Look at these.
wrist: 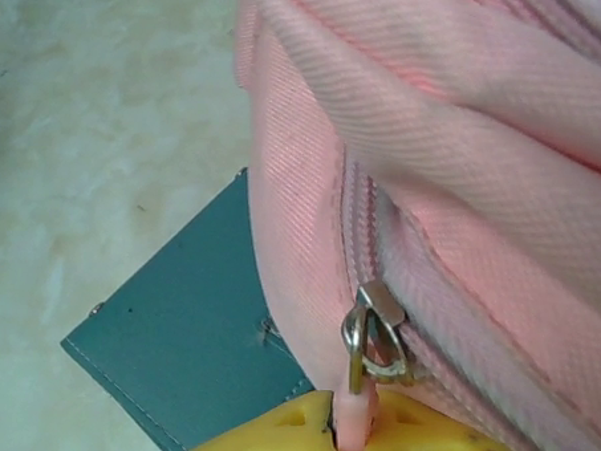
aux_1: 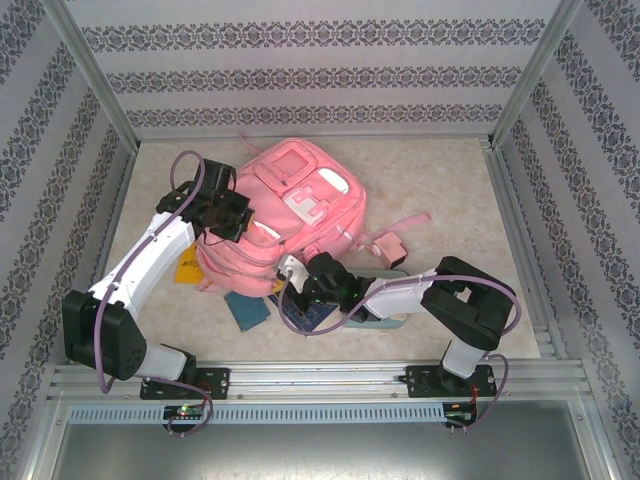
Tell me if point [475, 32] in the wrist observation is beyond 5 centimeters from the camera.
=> Yes.
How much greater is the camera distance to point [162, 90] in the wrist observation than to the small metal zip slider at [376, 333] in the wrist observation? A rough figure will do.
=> 19 centimeters.
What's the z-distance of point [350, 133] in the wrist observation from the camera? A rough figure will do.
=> 8 centimeters.
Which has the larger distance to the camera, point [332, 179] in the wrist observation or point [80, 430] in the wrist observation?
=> Point [80, 430] in the wrist observation.
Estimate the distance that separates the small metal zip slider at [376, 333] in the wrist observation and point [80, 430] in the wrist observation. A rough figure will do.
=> 14 centimeters.
